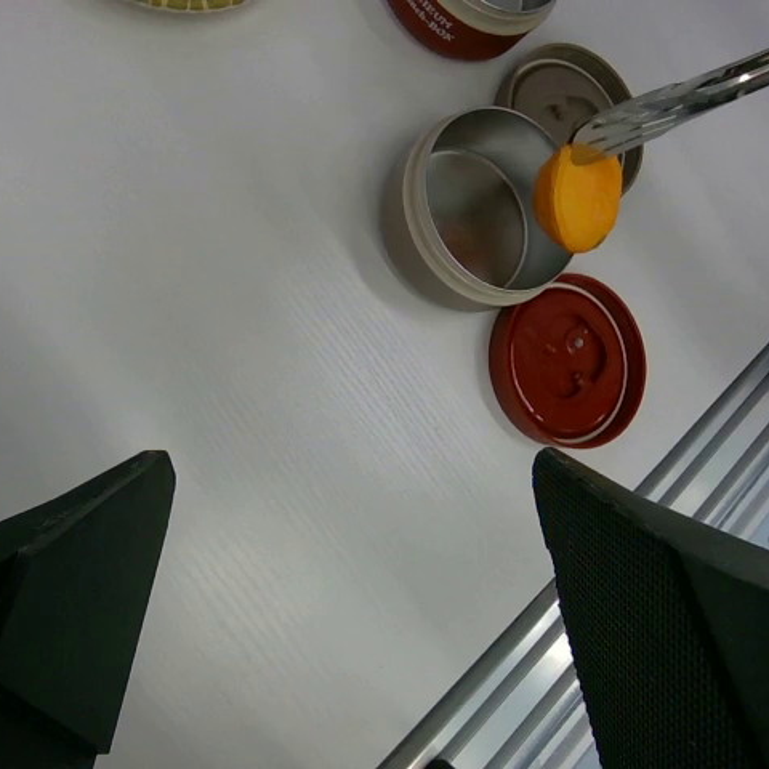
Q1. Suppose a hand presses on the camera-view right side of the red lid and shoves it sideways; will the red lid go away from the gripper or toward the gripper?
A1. Toward the gripper

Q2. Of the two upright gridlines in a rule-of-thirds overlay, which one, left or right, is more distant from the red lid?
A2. Left

